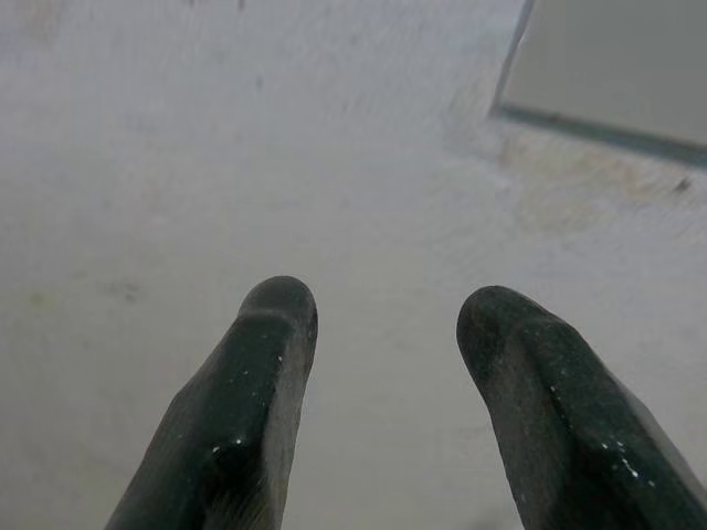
depth of the point at (571,400)
(A) 4.3 in
(B) 2.4 in
B
Depth of the point at (462,39) from the viewer?
(A) 7.4 in
(B) 4.0 in
A
How far do you reckon the point at (462,39) is from the point at (359,200)?
(A) 3.5 in
(B) 2.0 in
A
Can you tell me whether the point at (394,431) or the point at (473,102) is closer to the camera?
(A) the point at (394,431)
(B) the point at (473,102)
B
Where along the depth axis is the point at (334,170), counting from the camera?
(A) 9.0 in
(B) 4.8 in
A
